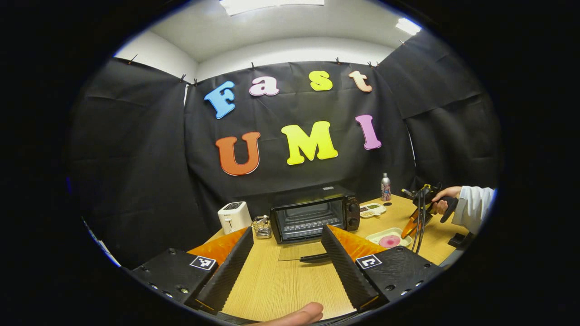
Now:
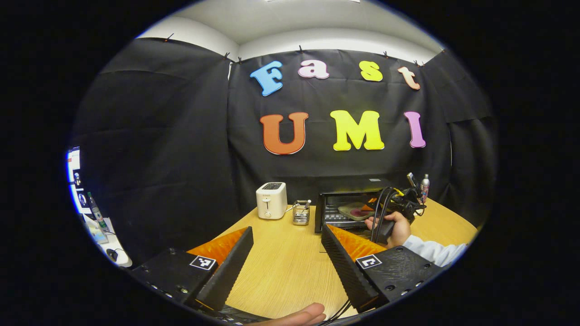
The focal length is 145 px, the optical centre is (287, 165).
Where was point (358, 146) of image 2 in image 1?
[311, 158]
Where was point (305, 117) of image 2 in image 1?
[257, 137]
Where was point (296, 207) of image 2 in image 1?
[256, 223]
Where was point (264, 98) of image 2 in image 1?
[218, 120]
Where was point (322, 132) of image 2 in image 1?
[275, 149]
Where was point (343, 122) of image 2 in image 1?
[294, 137]
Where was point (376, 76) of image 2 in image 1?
[326, 85]
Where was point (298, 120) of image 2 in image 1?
[251, 140]
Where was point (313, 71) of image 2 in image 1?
[263, 88]
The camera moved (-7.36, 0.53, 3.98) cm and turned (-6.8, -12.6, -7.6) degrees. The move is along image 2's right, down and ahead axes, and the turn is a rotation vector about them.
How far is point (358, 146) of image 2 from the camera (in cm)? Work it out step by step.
In image 1: (311, 158)
Lens distortion: too large to triangulate
Depth by eye ≈ 81.5 cm
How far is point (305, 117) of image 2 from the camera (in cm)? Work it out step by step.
In image 1: (257, 137)
Lens distortion: too large to triangulate
Depth by eye ≈ 87.2 cm
